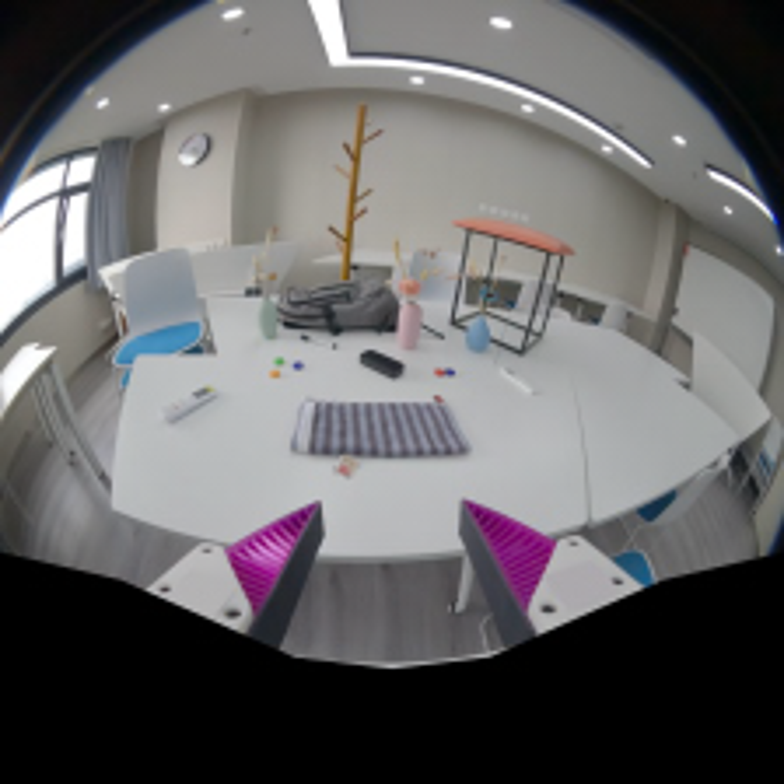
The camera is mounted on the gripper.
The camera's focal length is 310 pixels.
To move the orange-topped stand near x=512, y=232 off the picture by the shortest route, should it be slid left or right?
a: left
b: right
b
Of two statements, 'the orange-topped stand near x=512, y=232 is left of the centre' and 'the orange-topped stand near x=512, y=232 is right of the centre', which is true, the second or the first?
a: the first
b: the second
b
